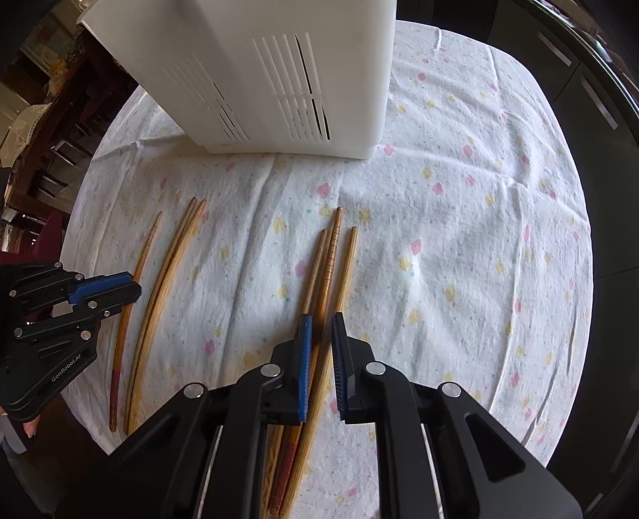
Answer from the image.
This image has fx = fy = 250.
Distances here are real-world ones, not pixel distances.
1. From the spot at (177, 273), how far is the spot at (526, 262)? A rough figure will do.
It comes to 242 mm.
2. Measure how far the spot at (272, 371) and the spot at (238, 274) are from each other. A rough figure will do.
approx 82 mm
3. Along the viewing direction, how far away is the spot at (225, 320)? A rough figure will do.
Looks like 144 mm.
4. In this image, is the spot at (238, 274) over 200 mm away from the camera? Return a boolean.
False
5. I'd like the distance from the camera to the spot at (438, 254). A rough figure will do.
That's 132 mm.
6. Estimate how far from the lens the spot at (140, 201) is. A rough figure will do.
Its depth is about 177 mm.
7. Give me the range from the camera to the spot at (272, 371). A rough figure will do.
Around 78 mm.
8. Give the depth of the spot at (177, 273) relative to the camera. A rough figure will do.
155 mm from the camera.
